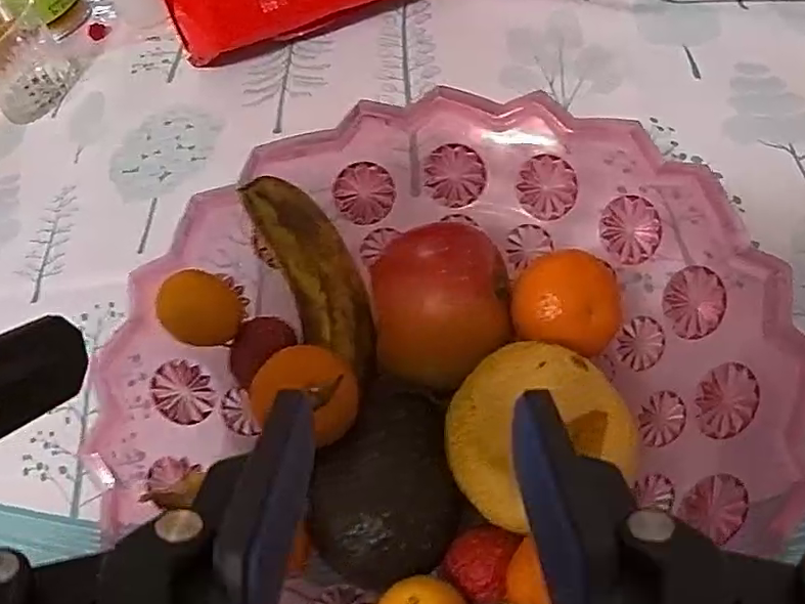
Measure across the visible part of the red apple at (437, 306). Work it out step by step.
Real size ≈ 5.2 cm
Opposite edges: (375, 313), (508, 300)
Size in pixels = √((508 - 375)² + (313 - 300)²) = 134 px
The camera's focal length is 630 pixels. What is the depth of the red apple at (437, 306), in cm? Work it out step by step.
Depth = focal length × real size / size in pixels = 630 × 5.2 / 134 = 24.4 cm
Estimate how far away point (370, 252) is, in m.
0.294
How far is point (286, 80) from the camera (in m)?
0.416
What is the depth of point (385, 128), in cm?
28.6
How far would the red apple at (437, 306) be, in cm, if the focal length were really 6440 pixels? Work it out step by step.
Depth = focal length × real size / size in pixels = 6440 × 5.2 / 134 = 249.9 cm
